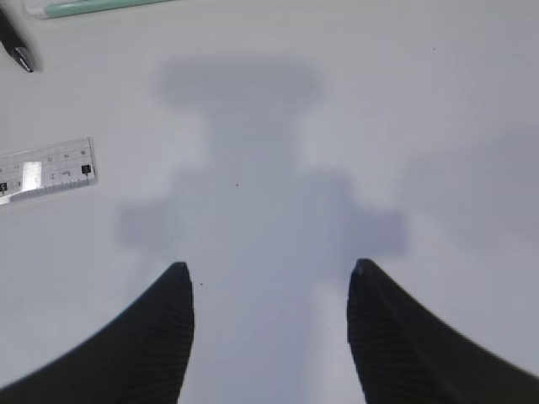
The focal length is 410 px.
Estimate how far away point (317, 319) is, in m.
0.23
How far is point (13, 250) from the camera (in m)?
0.25
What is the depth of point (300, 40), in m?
0.25
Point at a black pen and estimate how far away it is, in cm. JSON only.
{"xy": [15, 46], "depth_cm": 26.1}
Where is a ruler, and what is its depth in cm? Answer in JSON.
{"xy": [59, 167], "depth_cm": 25.4}
